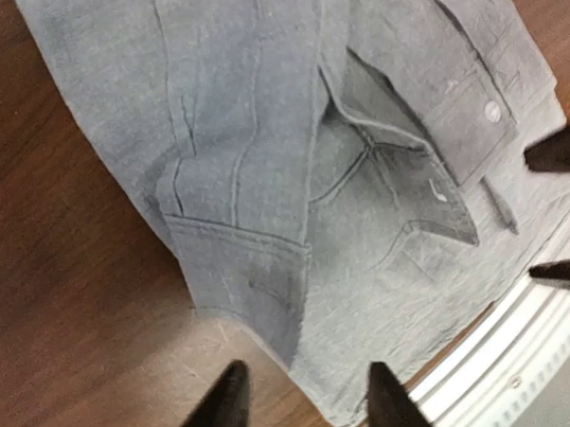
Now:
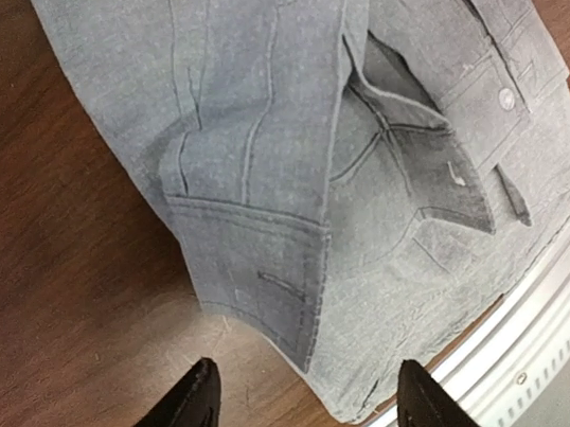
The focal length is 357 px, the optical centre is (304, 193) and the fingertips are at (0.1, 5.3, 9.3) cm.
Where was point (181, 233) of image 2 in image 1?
[179, 248]
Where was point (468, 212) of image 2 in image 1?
[453, 226]
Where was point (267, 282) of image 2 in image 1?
[257, 290]
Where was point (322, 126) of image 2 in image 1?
[300, 159]
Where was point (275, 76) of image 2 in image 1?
[259, 108]
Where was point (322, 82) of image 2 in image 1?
[299, 115]
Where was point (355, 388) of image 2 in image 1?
[348, 394]
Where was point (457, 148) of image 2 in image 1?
[436, 168]
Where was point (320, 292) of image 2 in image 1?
[303, 302]
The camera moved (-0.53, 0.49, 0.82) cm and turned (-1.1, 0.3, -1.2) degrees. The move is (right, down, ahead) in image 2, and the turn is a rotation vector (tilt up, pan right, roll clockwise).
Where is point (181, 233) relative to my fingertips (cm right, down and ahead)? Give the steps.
Same point in image 1: (179, 248)
Lens distortion: too large to triangulate
Depth by eye ~ 11.6 cm
Right of the camera ~ -4.2 cm
Down from the camera ~ 1.3 cm
Offset = (right, down, depth) - fingertips = (-4.2, 1.3, 11.6) - (0.1, 5.3, 9.3) = (-4.3, -4.0, 2.3) cm
Would closing now pinch that exact spot? no
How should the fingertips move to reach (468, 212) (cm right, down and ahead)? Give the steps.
Same point in image 1: (453, 226)
Lens distortion: too large to triangulate
Depth by eye ~ 13.6 cm
Right of the camera ~ 6.7 cm
Down from the camera ~ 0.8 cm
Offset = (right, down, depth) - fingertips = (6.7, 0.8, 13.6) - (0.1, 5.3, 9.3) = (6.6, -4.5, 4.3) cm
Would closing now pinch that exact spot? no
